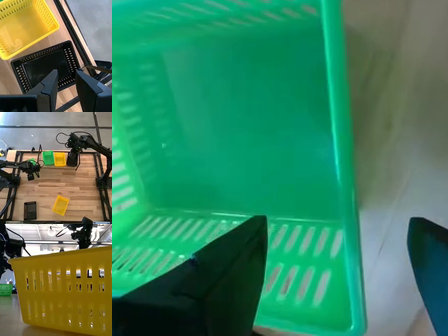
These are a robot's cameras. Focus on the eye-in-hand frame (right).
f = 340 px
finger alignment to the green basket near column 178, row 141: Left: 8.0 centimeters and up: 1.3 centimeters.
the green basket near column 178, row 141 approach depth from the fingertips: 7.1 centimeters.
